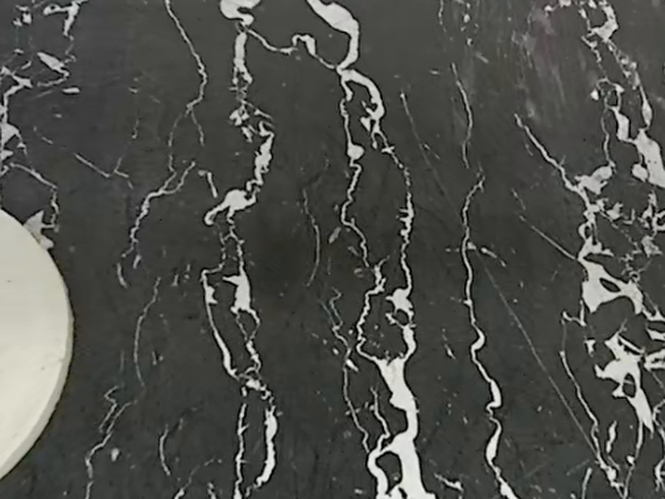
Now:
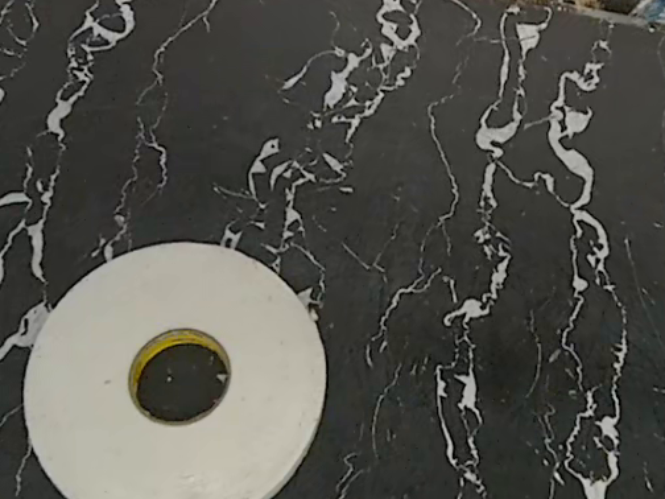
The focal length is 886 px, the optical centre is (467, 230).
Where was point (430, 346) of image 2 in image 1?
[192, 251]
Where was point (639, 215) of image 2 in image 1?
[414, 65]
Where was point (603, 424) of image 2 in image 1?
[395, 298]
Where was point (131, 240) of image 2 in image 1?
out of view
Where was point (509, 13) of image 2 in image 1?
out of view
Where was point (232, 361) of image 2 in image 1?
out of view
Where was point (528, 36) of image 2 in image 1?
out of view
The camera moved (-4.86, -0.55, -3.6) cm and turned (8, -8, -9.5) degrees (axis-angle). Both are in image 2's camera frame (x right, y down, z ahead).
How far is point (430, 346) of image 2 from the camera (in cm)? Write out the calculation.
Match in image 1: (192, 251)
Lens distortion: small, but non-square pixels can throw off triangulation
Depth by eye ≈ 40.6 cm
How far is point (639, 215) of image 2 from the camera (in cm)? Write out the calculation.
Match in image 1: (414, 65)
Lens distortion: small, but non-square pixels can throw off triangulation
Depth by eye ≈ 46.0 cm
